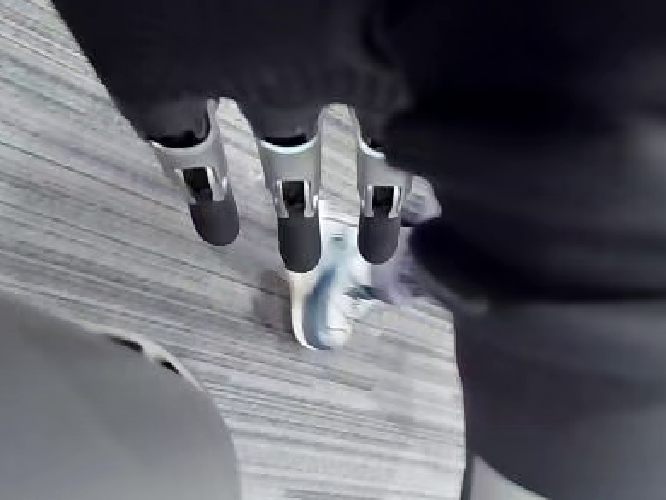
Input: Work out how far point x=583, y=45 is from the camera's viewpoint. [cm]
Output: The distance between the lens and point x=583, y=45 is 5.3cm.
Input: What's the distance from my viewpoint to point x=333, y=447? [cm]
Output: The camera is separated from point x=333, y=447 by 72.0cm.
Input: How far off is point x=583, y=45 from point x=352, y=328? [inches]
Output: Straight-line distance, point x=352, y=328 to point x=583, y=45: 28.5in.
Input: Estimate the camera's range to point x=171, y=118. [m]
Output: Point x=171, y=118 appears at a camera distance of 0.118m.
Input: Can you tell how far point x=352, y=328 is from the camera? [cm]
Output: From the viewpoint of this photo, point x=352, y=328 is 76.4cm away.
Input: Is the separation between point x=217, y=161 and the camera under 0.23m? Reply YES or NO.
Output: YES
